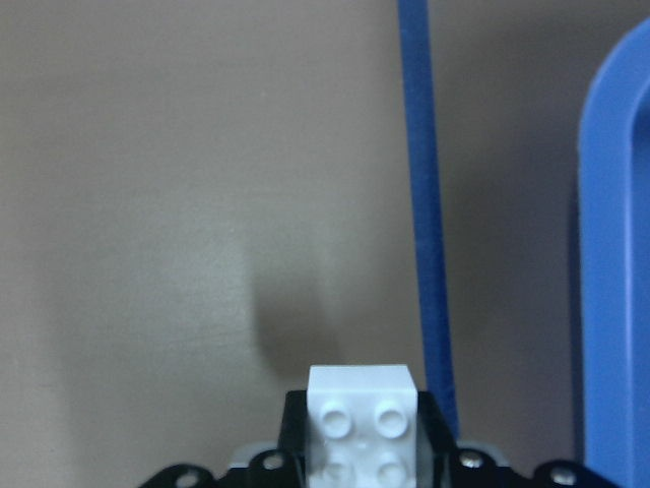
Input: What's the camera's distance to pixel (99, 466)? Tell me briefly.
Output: From the viewpoint of this photo, pixel (99, 466) is 185 millimetres away.
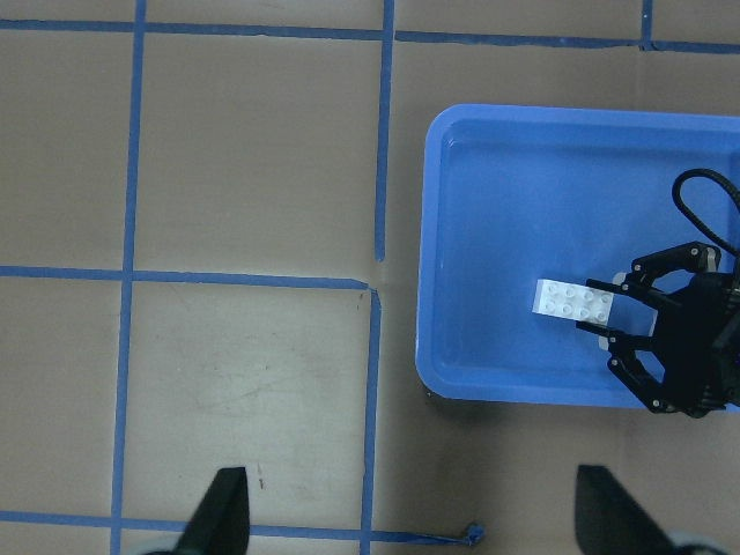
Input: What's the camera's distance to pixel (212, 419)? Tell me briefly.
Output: From the viewpoint of this photo, pixel (212, 419) is 517 millimetres away.
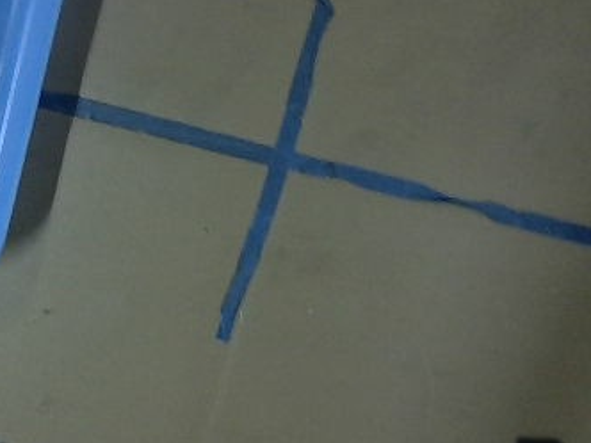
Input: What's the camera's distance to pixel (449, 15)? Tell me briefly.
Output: From the viewpoint of this photo, pixel (449, 15) is 397 millimetres away.
